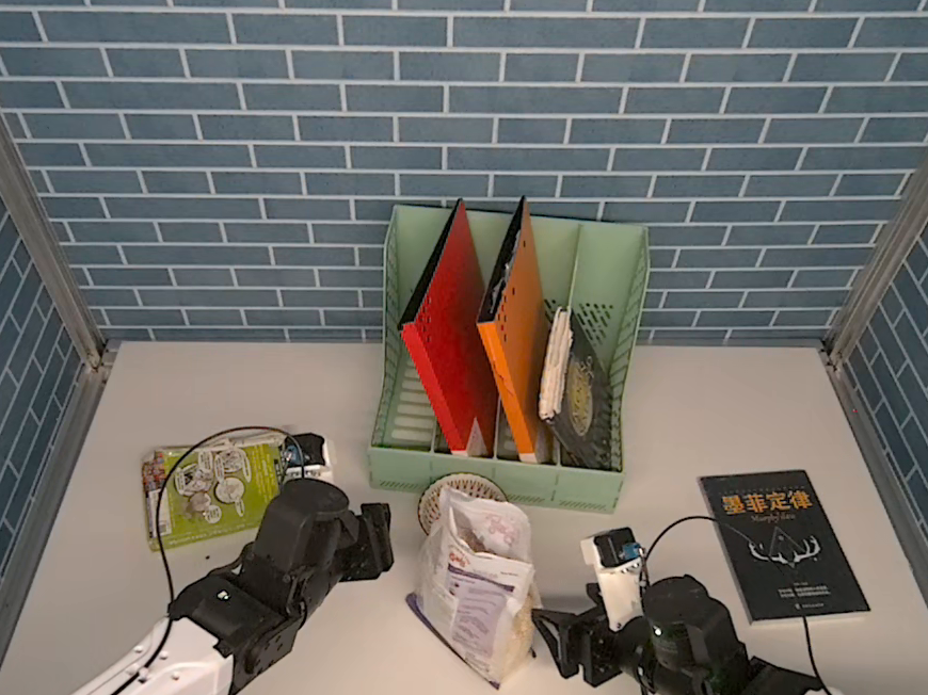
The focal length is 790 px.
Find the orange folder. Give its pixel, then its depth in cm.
(517, 340), 93.5 cm
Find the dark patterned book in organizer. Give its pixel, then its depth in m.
(588, 425), 1.016 m
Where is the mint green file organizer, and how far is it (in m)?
(600, 267), 1.050 m
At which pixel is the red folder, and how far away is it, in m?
(447, 340), 0.876 m
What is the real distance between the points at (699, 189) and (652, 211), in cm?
6.6
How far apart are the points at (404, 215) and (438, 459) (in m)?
0.319
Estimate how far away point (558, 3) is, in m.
0.864
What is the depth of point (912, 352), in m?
1.101
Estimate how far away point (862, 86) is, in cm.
94.7
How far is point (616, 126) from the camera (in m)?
0.981
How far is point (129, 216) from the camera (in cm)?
108.6
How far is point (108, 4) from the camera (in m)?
0.871
